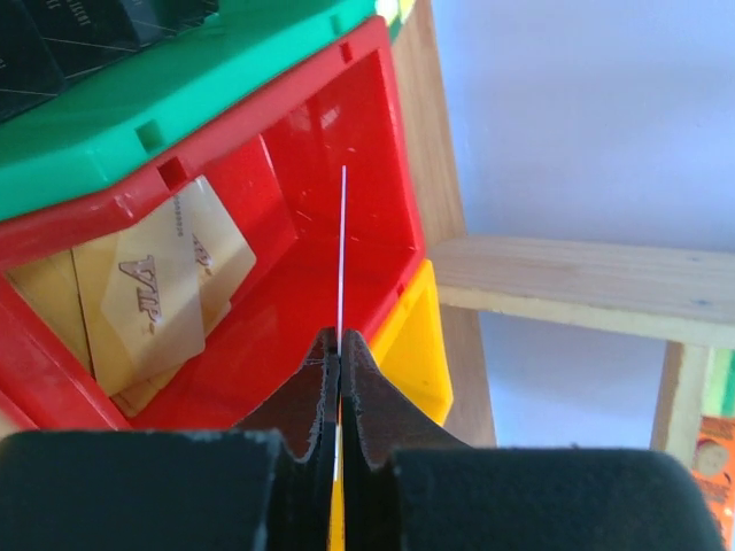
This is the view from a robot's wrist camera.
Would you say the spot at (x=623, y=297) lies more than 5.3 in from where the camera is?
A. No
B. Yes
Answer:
B. Yes
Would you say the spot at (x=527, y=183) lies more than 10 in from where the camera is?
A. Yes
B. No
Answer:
A. Yes
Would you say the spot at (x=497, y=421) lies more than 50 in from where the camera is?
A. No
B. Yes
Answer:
A. No
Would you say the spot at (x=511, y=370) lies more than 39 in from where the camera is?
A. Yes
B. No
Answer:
B. No
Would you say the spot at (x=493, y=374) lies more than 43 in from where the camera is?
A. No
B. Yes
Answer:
A. No
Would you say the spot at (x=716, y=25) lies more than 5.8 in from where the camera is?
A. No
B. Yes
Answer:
B. Yes
